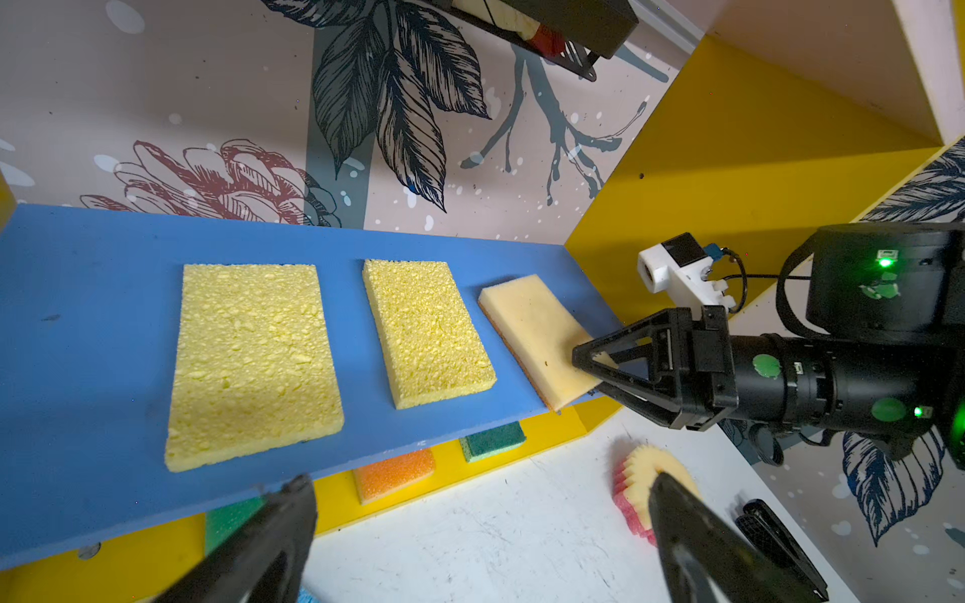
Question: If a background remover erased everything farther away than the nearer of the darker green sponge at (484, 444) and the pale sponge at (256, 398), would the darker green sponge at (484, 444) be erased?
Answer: yes

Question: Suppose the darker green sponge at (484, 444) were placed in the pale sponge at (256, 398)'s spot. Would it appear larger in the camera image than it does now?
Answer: yes

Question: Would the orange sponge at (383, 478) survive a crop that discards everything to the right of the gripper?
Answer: yes

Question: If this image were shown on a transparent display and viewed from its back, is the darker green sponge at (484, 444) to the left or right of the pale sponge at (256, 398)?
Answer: left

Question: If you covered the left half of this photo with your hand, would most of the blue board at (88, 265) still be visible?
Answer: no

